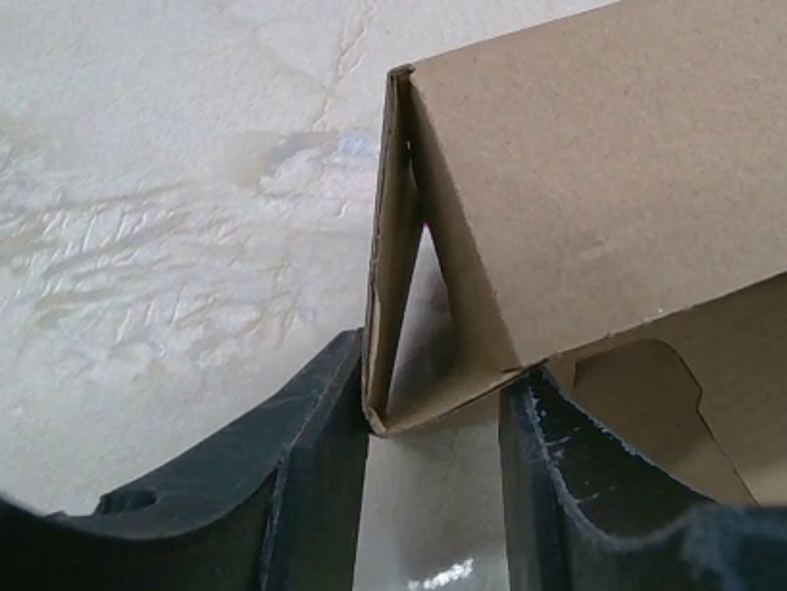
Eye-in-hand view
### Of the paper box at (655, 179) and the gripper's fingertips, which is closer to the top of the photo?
The paper box at (655, 179) is nearer the top of the photo than the gripper's fingertips.

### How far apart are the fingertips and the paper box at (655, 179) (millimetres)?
63 millimeters from the fingertips.

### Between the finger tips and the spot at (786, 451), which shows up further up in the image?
In the image, the finger tips appear further up.

